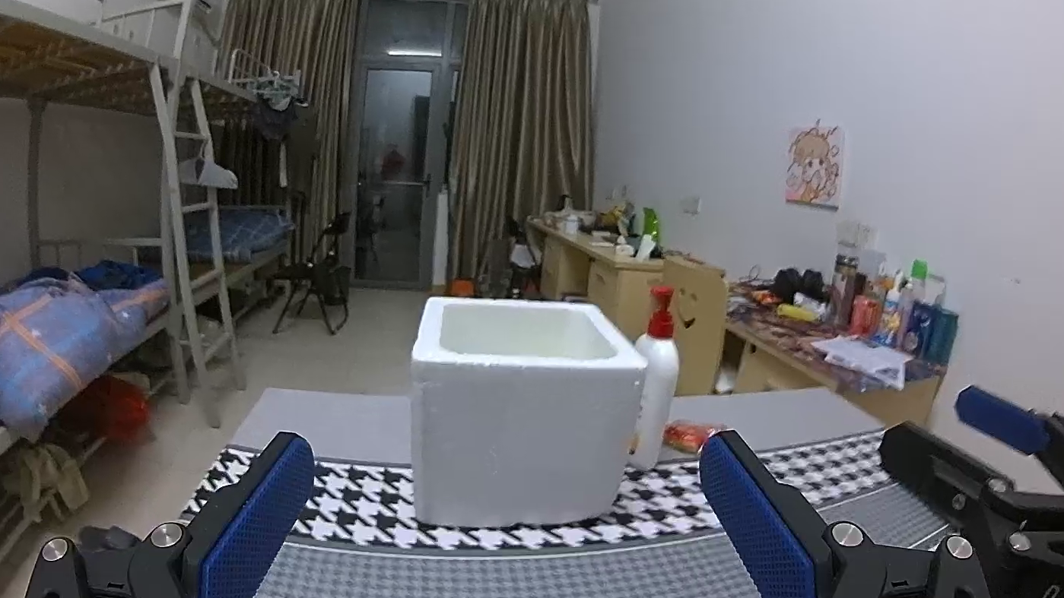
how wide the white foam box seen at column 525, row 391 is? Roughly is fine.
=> Around 17 centimeters, I'd say.
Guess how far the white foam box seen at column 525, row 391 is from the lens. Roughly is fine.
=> Close to 34 centimeters.
